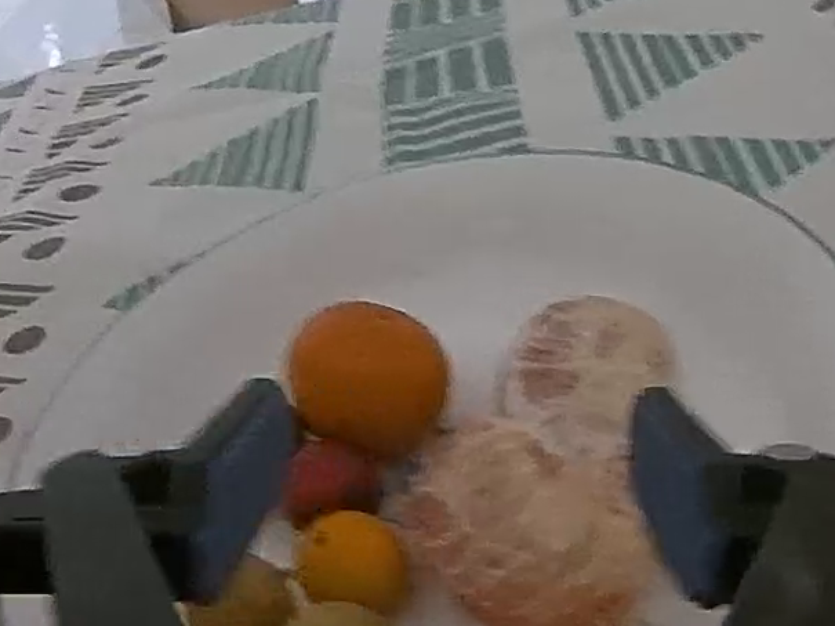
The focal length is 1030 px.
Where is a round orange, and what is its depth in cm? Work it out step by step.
Location: (366, 369)
Endpoints: (290, 349), (444, 402)
Span in pixels = sqrt((444 - 290)^2 + (402 - 349)^2) = 163 px
Real span: about 4.1 cm
Depth = focal length * real span / span in pixels = 1030 * 4.1 / 163 = 25.9 cm
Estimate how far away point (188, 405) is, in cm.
27.0
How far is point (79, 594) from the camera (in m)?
0.068
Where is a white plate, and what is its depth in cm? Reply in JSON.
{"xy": [780, 357], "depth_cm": 23.0}
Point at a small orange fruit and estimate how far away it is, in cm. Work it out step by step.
Location: (351, 557)
Endpoints: (297, 549), (406, 570)
Span in pixels = sqrt((406 - 297)^2 + (570 - 549)^2) = 111 px
Real span: about 2.4 cm
Depth = focal length * real span / span in pixels = 1030 * 2.4 / 111 = 22.3 cm
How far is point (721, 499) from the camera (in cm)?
9.3
